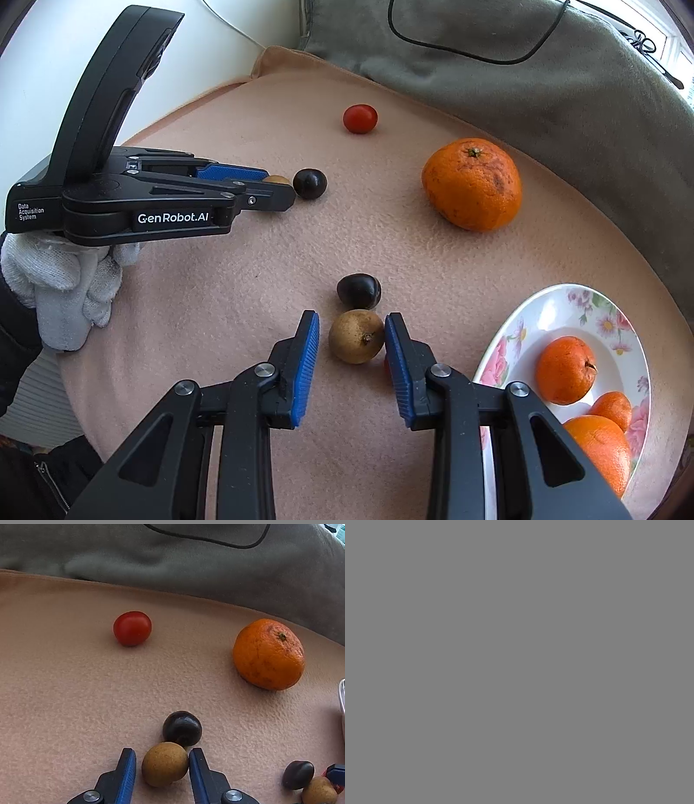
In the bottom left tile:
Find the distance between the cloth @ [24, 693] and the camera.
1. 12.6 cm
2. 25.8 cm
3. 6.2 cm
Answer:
1. 12.6 cm
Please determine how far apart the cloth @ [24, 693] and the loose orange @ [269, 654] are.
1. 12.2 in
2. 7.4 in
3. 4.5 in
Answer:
2. 7.4 in
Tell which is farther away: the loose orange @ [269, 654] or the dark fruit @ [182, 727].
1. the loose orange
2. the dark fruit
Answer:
1. the loose orange
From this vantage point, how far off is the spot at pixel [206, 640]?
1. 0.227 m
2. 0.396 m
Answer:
1. 0.227 m
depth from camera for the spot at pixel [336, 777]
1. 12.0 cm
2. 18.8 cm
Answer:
1. 12.0 cm
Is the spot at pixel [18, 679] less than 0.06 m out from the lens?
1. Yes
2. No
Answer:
2. No
